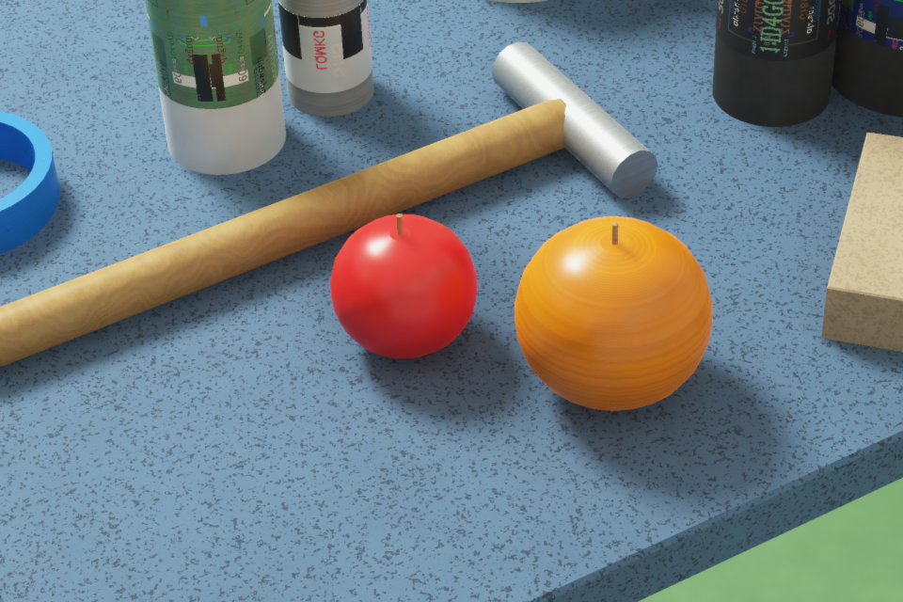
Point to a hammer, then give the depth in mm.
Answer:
(343, 206), 981 mm

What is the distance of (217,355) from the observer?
0.937 m

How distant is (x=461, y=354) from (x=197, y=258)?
5.11 inches

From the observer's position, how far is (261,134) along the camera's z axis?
103.1cm

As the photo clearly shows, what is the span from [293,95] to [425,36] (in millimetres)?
92

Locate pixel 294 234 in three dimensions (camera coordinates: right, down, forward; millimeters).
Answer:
(-73, -31, 972)

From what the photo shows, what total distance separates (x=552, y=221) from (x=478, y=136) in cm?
5.5

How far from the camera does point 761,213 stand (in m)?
0.999

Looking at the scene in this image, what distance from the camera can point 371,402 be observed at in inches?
35.83

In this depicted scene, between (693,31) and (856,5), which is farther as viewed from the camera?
(693,31)

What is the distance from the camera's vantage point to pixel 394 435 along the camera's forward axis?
894mm

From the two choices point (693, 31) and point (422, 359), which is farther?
point (693, 31)

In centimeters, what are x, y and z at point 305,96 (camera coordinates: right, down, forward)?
(-7.5, -10.4, 106.6)

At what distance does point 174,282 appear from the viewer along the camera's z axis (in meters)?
0.950

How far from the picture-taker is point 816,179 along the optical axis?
1018mm

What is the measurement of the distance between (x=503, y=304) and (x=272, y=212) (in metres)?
0.116

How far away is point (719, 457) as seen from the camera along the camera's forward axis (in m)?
0.877

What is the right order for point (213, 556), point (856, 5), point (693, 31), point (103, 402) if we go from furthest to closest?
1. point (693, 31)
2. point (856, 5)
3. point (103, 402)
4. point (213, 556)
